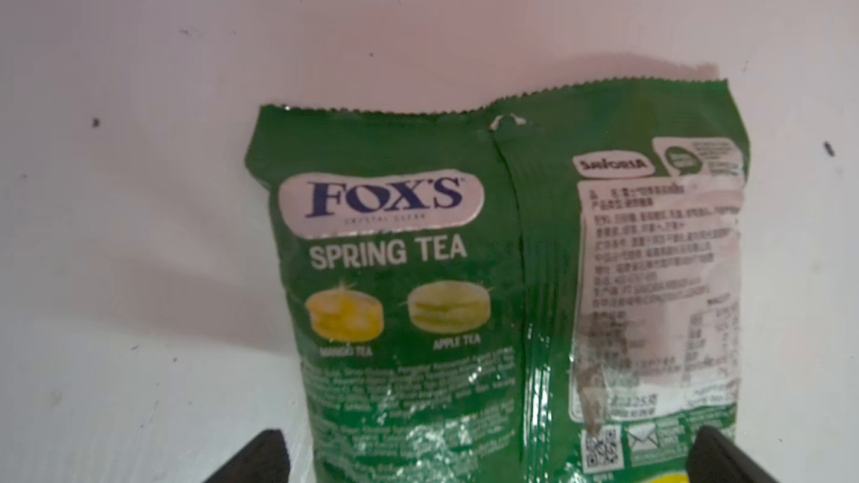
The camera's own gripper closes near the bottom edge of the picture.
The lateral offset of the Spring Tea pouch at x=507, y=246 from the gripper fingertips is 7 mm right.
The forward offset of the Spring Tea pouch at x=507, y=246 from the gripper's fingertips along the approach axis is 19 mm.
